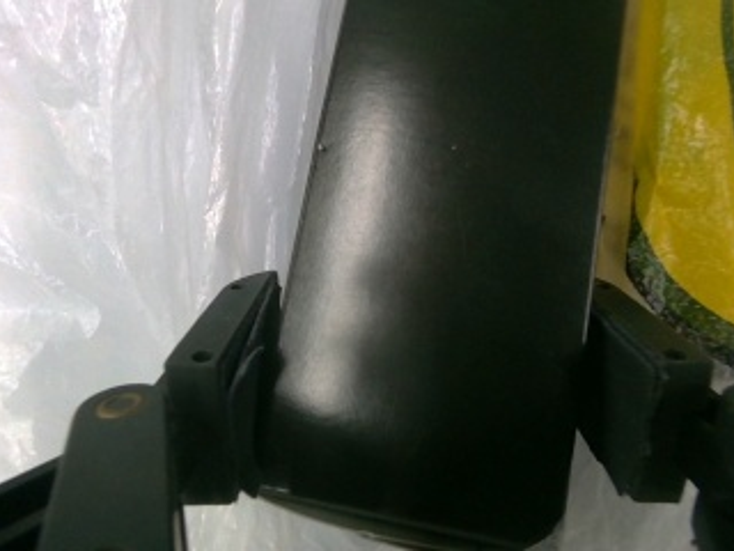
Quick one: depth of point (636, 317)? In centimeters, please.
about 7.9 cm
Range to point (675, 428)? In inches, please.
about 2.7 in
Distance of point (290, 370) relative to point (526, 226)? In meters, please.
about 0.045 m
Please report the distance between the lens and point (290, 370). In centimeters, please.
about 8.0 cm
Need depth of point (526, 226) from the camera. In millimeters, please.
about 80 mm
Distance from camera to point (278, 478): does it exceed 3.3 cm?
yes
